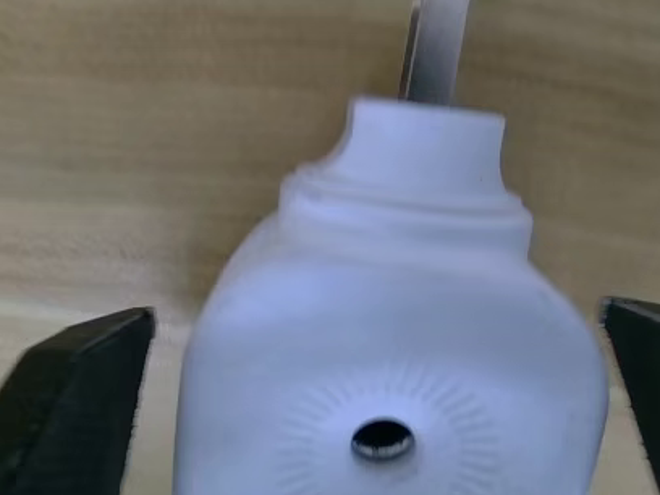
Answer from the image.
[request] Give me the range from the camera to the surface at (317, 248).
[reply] 3.1 in
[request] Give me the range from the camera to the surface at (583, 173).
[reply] 4.0 in
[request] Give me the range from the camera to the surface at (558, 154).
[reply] 4.0 in
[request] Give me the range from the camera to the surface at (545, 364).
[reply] 3.1 in
